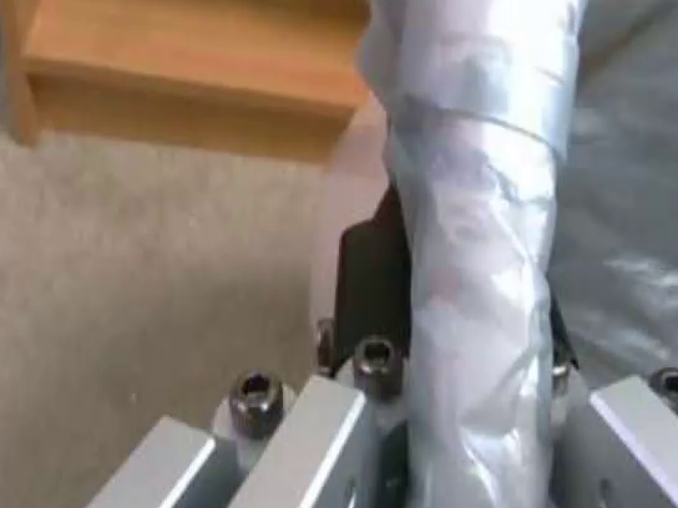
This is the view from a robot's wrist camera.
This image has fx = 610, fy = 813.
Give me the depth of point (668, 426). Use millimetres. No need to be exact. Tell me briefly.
It's roughly 81 mm from the lens.
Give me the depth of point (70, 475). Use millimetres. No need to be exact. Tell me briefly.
It's roughly 383 mm from the lens.
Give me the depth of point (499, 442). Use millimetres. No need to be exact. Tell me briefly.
It's roughly 90 mm from the lens.
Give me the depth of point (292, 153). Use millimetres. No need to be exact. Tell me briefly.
It's roughly 531 mm from the lens.
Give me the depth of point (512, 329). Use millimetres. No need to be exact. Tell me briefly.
It's roughly 93 mm from the lens.
